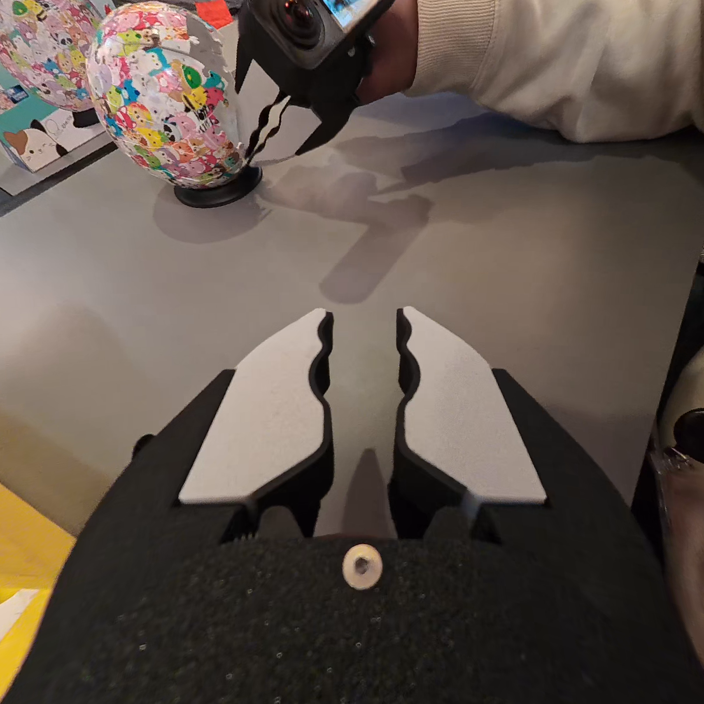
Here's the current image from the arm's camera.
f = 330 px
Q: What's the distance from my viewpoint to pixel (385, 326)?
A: About 23.9 cm.
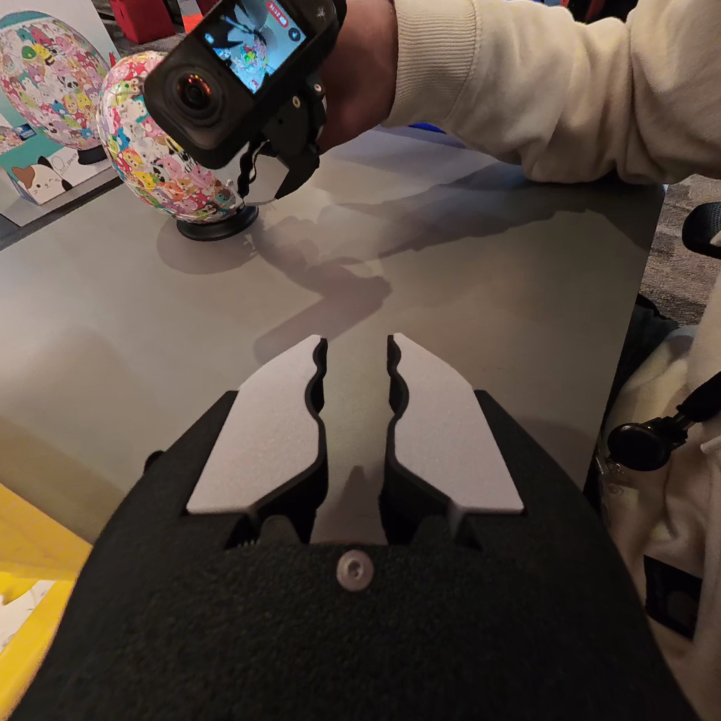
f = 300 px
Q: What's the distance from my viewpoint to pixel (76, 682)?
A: About 3.9 cm.
